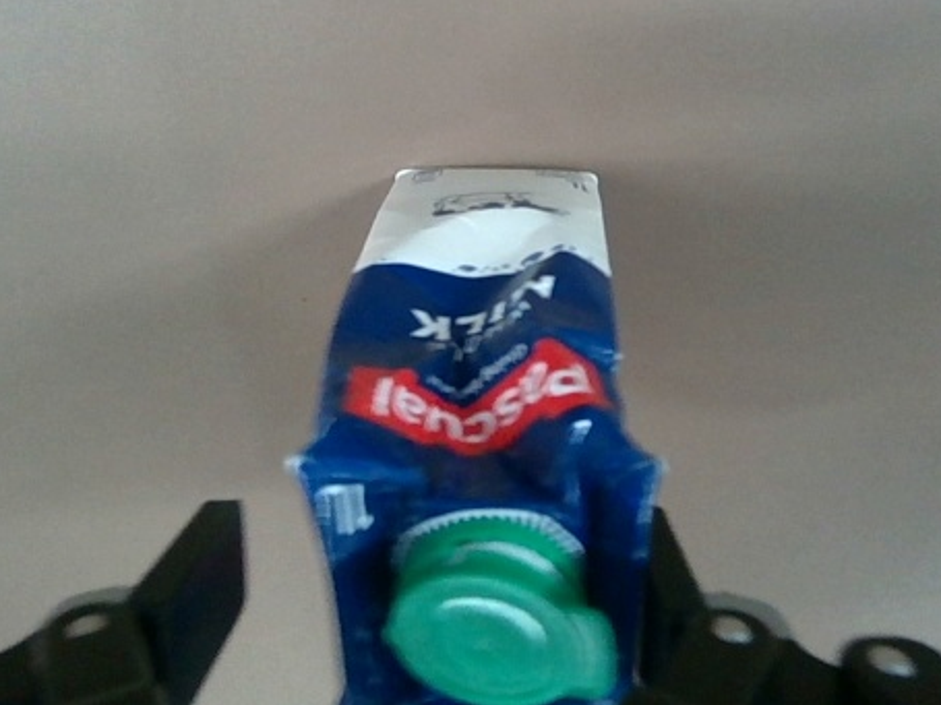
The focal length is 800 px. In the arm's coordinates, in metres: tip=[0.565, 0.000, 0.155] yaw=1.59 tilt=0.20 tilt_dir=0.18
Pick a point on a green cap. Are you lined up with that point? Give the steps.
Green cap: pixel (491, 621)
Spot straight below the gripper: (440, 538)
Error right in the image ≈ 0.008 m
Error up in the image ≈ 0.014 m (as if seen from straight overhead; perspective puts the point's pixel below the landing spot)
Image right, in the arm's axes = (cos(yaw), sin(yaw)) = (cos(1.59), sin(1.59)) = (-0.019, 1.000)
Image up, in the arm's axes = (-sin(yaw), cos(yaw)) = (-1.000, -0.019)
Move = error right × image right + error up × image up = 0.008 × (-0.019, 1.000) + 0.014 × (-1.000, -0.019) = (-0.014, 0.008) m
New position = tip + move = (0.565, 0.000) + (-0.014, 0.008) = (0.551, 0.008) m
Distance to move = √((-0.014)² + 0.008²) = 0.016 m
Lined up (within 0.02 m)? 0.016 < 0.02, so yes
